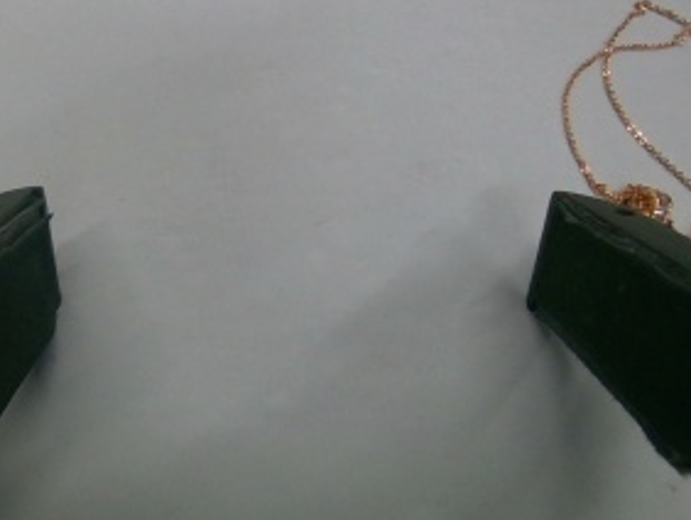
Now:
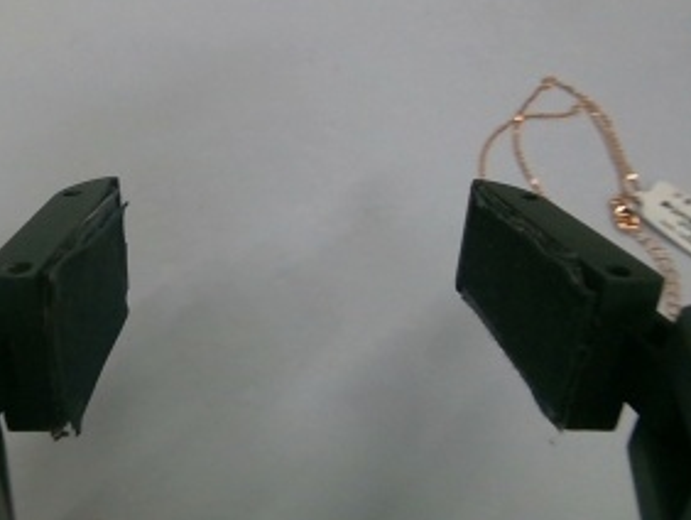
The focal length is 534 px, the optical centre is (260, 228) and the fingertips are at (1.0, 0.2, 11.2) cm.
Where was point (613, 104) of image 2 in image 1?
out of view
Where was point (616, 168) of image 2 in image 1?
out of view
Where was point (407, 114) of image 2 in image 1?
[469, 48]
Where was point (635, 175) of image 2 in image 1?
out of view
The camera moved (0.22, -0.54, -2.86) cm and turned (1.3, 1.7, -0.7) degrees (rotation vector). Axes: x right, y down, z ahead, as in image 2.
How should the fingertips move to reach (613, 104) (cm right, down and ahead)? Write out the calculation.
In image 1: out of view, so can't triangulate
Depth ≈ 16.0 cm
Right of the camera = (x - centre x) × depth / focal length = (613 - 260) × 16.0 / 534 = 10.6 cm
Down from the camera = (y - centre y) × depth / focal length = (104 - 228) × 16.0 / 534 = -3.7 cm
From the fingertips = (right, down, depth) - fingertips = (10.6, -3.7, 16.0) - (1.0, 0.2, 11.2) = (9.6, -3.9, 4.8) cm
If I closed now, would that point be between the fingertips? no
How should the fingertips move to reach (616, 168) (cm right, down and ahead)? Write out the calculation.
In image 1: out of view, so can't triangulate
Depth ≈ 15.0 cm
Right of the camera = (x - centre x) × depth / focal length = (616 - 260) × 15.0 / 534 = 10.0 cm
Down from the camera = (y - centre y) × depth / focal length = (168 - 228) × 15.0 / 534 = -1.7 cm
From the fingertips = (right, down, depth) - fingertips = (10.0, -1.7, 15.0) - (1.0, 0.2, 11.2) = (9.0, -1.9, 3.8) cm
If I closed now, would that point be between the fingertips? no
